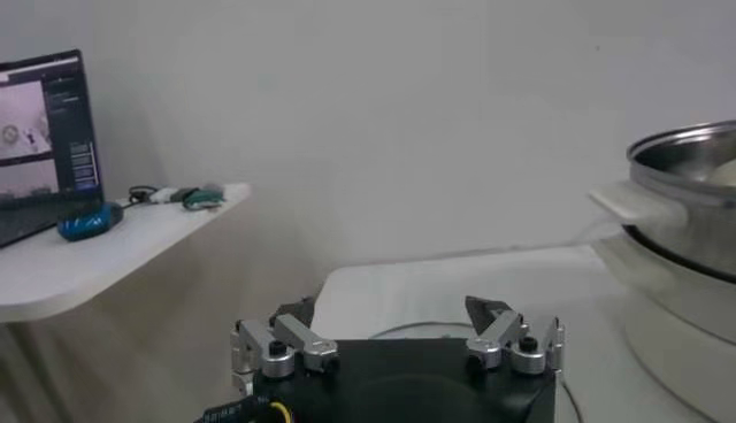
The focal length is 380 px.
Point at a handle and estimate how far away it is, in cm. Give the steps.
Pixel: (637, 206)
Opposite edges: (594, 188), (680, 226)
Size in pixels = √((680 - 594)² + (226 - 188)²) = 94 px
Real size ≈ 8.2 cm
Distance = focal length × real size / size in pixels = 380 × 8.2 / 94 = 33.1 cm
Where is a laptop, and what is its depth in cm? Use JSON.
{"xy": [50, 169], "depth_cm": 62.6}
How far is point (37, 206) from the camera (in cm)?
62.4
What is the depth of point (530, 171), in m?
0.647
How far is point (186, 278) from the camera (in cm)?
80.4
